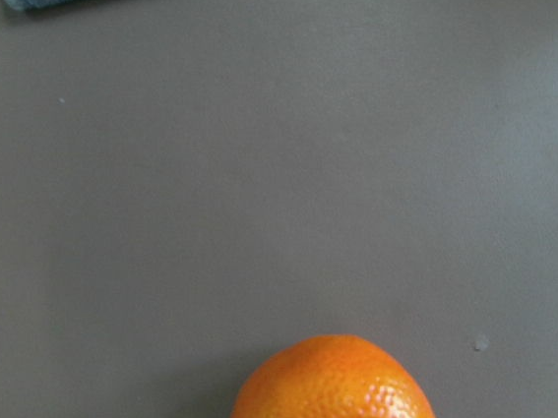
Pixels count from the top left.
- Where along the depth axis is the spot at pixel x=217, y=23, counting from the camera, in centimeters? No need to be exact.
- 21 centimeters
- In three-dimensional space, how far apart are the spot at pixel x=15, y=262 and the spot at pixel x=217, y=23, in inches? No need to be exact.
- 5 inches
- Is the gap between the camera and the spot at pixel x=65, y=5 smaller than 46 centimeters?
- Yes
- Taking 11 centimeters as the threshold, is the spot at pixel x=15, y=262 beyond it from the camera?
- Yes
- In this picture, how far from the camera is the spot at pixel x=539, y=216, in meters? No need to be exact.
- 0.19 meters
